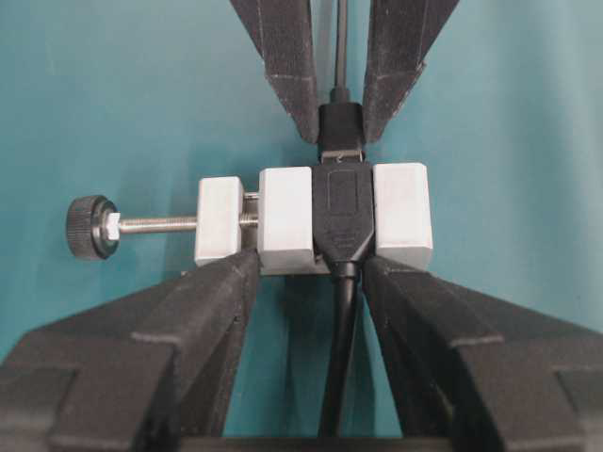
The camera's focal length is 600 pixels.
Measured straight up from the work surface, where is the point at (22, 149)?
Approximately 0 millimetres.
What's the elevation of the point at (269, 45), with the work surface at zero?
Approximately 56 millimetres.
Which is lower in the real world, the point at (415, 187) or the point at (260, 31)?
The point at (415, 187).
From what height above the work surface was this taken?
Approximately 175 millimetres.
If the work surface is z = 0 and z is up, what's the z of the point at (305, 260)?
Approximately 16 millimetres.
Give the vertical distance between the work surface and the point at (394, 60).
Approximately 50 millimetres.
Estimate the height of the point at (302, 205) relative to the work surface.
Approximately 23 millimetres.
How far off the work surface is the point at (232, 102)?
Approximately 0 millimetres.
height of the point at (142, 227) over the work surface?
Approximately 17 millimetres.
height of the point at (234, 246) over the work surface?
Approximately 19 millimetres.
